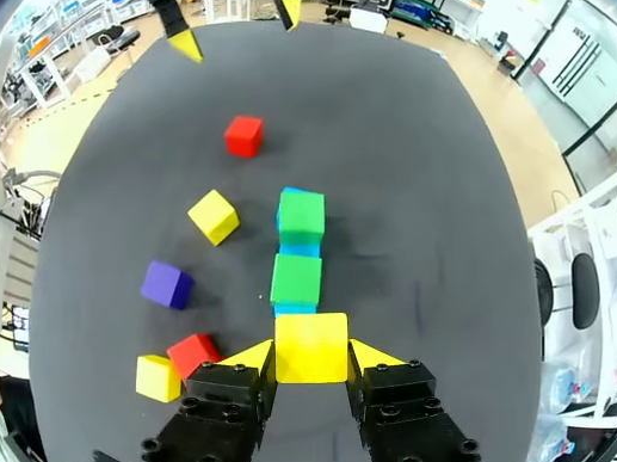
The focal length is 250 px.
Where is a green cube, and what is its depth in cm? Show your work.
Pixel: (295, 284)
Edges: (294, 303), (298, 255)
Size in pixels = sqrt((298 - 294)^2 + (303 - 255)^2) = 48 px
True size ≈ 3.0 cm
Depth = focal length * true size / size in pixels = 250 * 3.0 / 48 = 15.6 cm
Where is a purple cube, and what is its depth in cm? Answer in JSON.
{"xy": [167, 284], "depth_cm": 16.6}
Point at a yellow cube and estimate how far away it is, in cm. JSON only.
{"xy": [215, 217], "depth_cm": 18.9}
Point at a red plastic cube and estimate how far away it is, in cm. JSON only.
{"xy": [245, 131], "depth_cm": 22.1}
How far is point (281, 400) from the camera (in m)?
0.179
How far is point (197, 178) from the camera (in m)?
0.230
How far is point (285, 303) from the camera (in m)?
0.152
